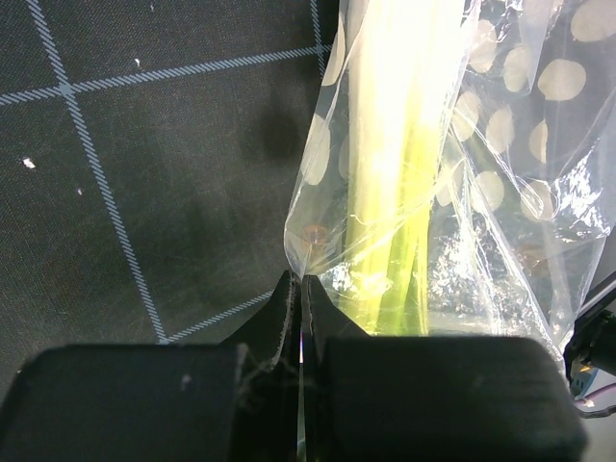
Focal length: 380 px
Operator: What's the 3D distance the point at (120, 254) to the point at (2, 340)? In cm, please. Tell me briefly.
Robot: Around 4.9 cm, point to point.
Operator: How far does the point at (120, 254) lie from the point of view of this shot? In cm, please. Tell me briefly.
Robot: Close to 15.0 cm.
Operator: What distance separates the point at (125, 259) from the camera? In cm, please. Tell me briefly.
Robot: 15.1 cm, roughly.
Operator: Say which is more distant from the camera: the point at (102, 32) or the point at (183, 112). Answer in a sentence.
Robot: That's the point at (183, 112).
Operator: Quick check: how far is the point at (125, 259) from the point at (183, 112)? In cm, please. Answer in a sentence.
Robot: My estimate is 6.3 cm.
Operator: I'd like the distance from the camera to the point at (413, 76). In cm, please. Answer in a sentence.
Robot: That's 17.2 cm.
